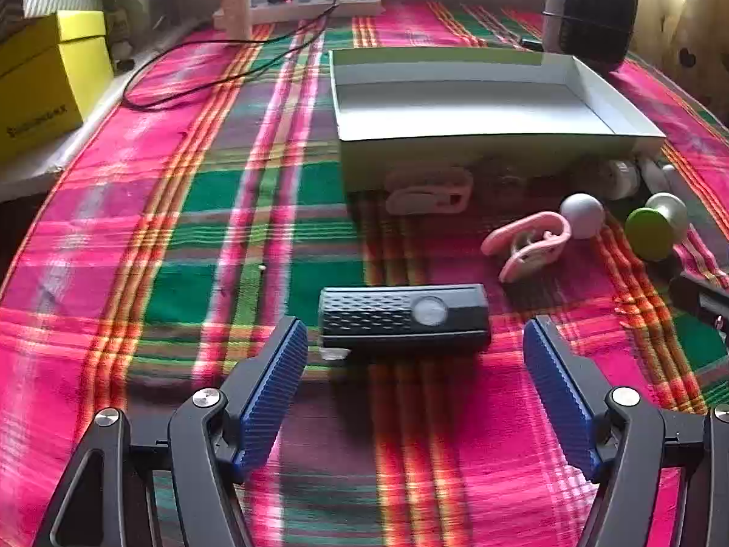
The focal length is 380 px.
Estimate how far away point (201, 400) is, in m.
0.069
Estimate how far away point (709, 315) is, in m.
0.126
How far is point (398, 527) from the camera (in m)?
0.098
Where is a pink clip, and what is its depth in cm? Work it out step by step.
Pixel: (531, 253)
Edges: (516, 220), (540, 268)
Span in the image = sqrt((540 - 516)**2 + (268 - 220)**2) = 54 px
True span ~ 2.6 cm
Distance from the camera = focal length * true span / span in the image = 380 * 2.6 / 54 = 18.3 cm
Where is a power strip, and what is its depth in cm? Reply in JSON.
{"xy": [352, 4], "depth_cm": 46.1}
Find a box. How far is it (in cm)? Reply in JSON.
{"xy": [406, 106], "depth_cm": 28.4}
